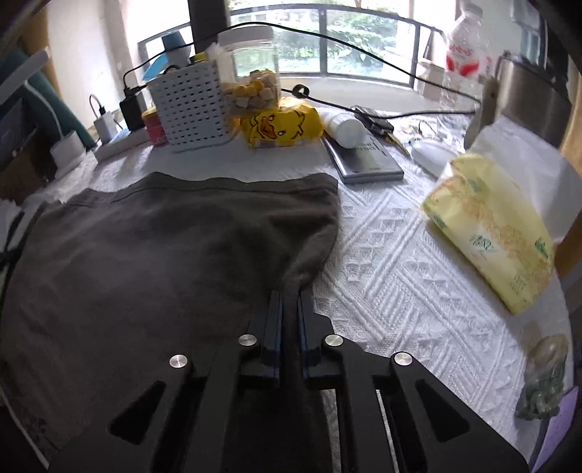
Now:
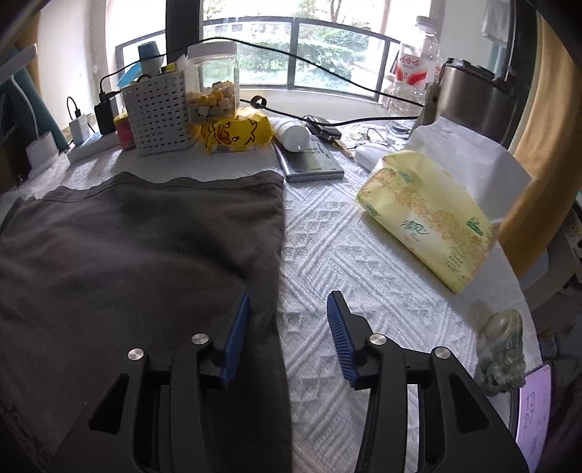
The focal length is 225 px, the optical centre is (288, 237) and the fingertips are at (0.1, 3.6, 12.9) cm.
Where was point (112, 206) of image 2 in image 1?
[144, 210]
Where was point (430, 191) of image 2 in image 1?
[498, 203]
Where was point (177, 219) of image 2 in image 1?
[217, 225]
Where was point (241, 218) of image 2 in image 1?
[289, 226]
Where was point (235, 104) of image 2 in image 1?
[277, 95]
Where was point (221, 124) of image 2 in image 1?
[264, 117]
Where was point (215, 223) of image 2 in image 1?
[259, 231]
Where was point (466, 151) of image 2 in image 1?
[529, 157]
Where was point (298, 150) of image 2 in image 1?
[353, 146]
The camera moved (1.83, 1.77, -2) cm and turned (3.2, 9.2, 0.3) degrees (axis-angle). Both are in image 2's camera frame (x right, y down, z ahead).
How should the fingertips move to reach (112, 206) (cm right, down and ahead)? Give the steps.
Same point in image 1: (144, 210)
Lens distortion: too large to triangulate
Estimated depth ≈ 16.0 cm
Right of the camera ≈ -16.3 cm
Down from the camera ≈ -2.9 cm
From the fingertips = (right, down, depth) − fingertips = (-16.3, -2.9, 16.0) − (0.1, 3.6, 12.9) = (-16.4, -6.5, 3.1) cm
Between the fingers? no
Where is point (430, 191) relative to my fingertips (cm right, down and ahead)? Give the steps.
Same point in image 1: (498, 203)
Lens distortion: too large to triangulate
Estimated depth ≈ 14.6 cm
Right of the camera ≈ 11.0 cm
Down from the camera ≈ -3.5 cm
From the fingertips = (right, down, depth) − fingertips = (11.0, -3.5, 14.6) − (0.1, 3.6, 12.9) = (10.9, -7.1, 1.7) cm
Between the fingers? no
